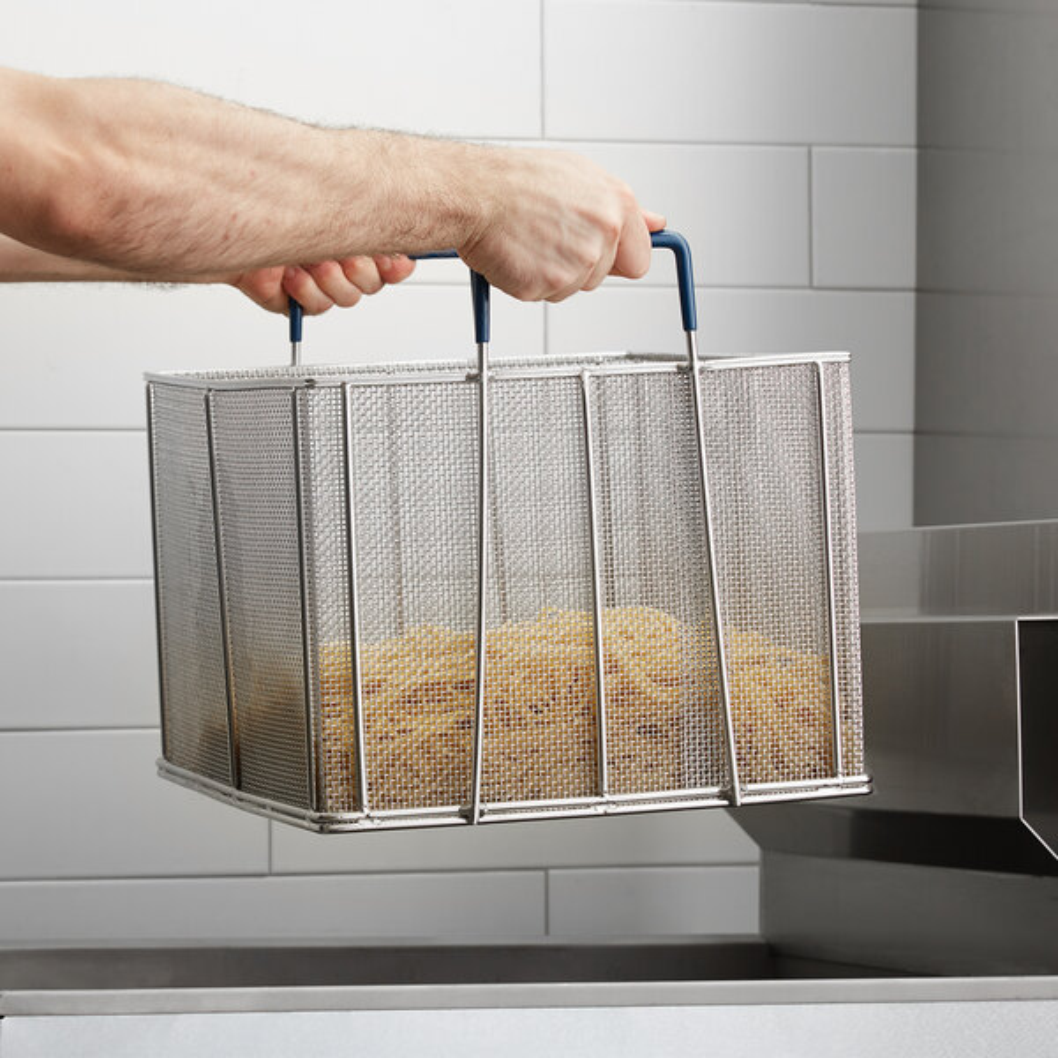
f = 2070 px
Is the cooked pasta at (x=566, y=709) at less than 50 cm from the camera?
no
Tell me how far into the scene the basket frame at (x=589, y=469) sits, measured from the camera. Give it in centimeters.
About 107.8 cm.
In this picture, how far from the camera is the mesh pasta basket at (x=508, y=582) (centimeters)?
The depth is 108.4 cm.
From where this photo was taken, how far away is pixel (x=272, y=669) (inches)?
It's about 43.1 in away.
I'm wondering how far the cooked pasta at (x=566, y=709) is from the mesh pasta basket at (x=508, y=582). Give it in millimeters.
About 74 mm.
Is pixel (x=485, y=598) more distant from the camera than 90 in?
no
